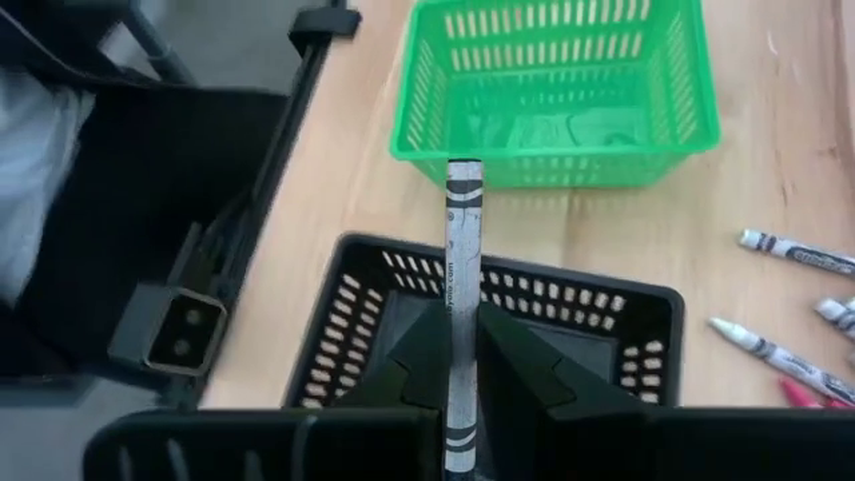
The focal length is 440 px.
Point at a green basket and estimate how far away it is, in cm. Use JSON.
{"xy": [561, 87], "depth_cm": 27.7}
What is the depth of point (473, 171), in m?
0.10
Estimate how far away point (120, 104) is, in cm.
57.8
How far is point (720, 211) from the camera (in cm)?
22.8
